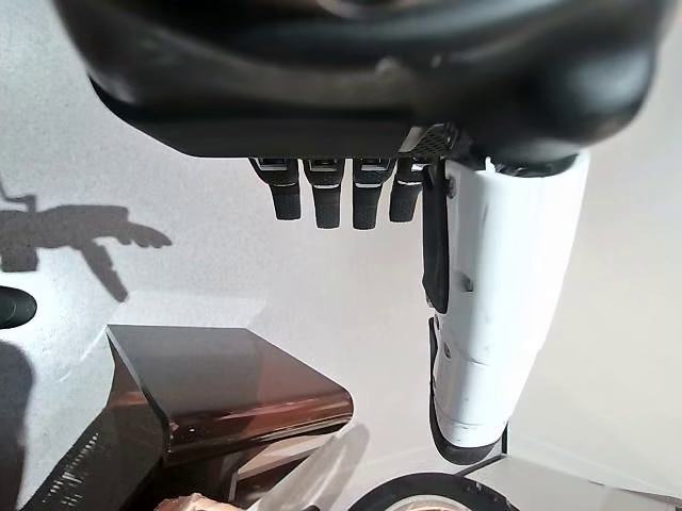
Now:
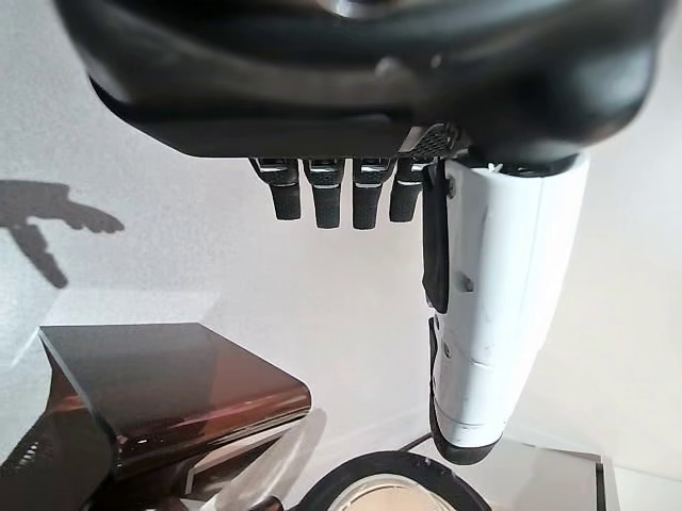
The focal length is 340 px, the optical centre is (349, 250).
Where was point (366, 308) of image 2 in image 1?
[410, 323]
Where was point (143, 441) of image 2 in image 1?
[192, 430]
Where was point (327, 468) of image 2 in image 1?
[369, 487]
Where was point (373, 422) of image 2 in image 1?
[418, 444]
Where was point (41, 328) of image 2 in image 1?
[108, 326]
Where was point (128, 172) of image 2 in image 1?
[188, 186]
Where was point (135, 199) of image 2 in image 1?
[193, 210]
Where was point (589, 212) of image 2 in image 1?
[658, 223]
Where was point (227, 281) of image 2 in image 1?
[274, 290]
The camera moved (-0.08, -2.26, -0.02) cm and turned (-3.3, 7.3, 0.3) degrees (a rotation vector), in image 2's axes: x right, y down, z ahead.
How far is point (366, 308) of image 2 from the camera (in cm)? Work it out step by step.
Same point in image 1: (410, 323)
Lens distortion: small
Without the rotation = (410, 323) rotated by (3.3, -7.3, -0.3) degrees = (366, 302)
Parallax in y = 302 - 308 = -6 px, too small to triangulate
Depth by eye ~ 124.7 cm
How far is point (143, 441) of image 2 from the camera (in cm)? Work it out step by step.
Same point in image 1: (192, 430)
Lens distortion: small
Without the rotation = (192, 430) rotated by (3.3, -7.3, -0.3) degrees = (143, 418)
Parallax in y = 418 - 441 = -23 px
Pixels from centre = 418 - 250 = 168 px
Depth = (focal length * move down - pixels from centre * move ahead) / parallax = (340 * (-2.26) - 168 * (-0.02)) / (-23) = (-768.4 - (-3.36)) / (-23) = -765.04 / (-23) = 33.3 cm
